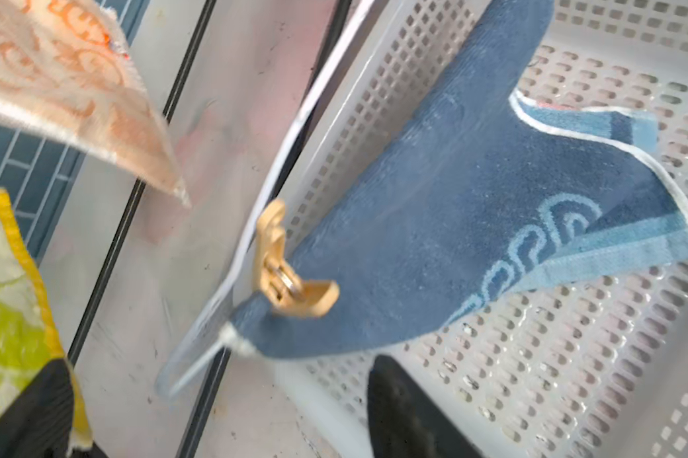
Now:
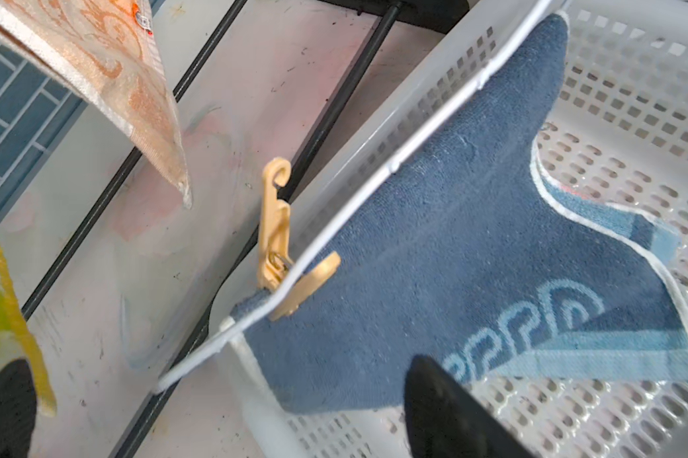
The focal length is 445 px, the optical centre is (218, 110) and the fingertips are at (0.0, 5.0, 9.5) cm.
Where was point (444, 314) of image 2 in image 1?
[456, 257]
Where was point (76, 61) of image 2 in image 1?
[48, 113]
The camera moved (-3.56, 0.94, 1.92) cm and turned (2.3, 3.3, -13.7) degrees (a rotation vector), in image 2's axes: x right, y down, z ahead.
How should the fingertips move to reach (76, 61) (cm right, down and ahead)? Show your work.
Same point in image 1: (48, 113)
Lens distortion: small
Corrected for the turn = (48, 113) rotated by (-2.3, -3.3, 13.7) degrees = (20, 87)
Disparity in x = 20 - 76 = -56 px
Pixels from centre = 20 - 218 = -198 px
Depth = (focal length × move right - pixels from centre × move ahead) / disparity = (445 × (-3.56) - (-198) × 1.92) / (-56) = (-1584.2 - (-380.16)) / (-56) = -1204.04 / (-56) = 21.5 cm
Right of the camera ≈ -6.8 cm
Down from the camera ≈ -2.2 cm
From the fingertips = (right, down, depth) - fingertips = (-6.8, -2.2, 21.5) - (0.0, 5.0, 9.5) = (-6.8, -7.2, 12.0) cm
Between the fingers? no
